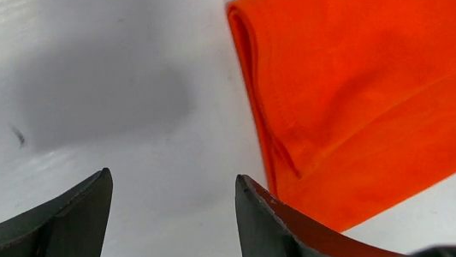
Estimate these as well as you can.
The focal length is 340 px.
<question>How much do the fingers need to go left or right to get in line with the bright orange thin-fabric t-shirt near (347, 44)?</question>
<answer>105 mm to the right</answer>
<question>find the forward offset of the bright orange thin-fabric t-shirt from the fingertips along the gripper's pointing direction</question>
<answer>98 mm</answer>
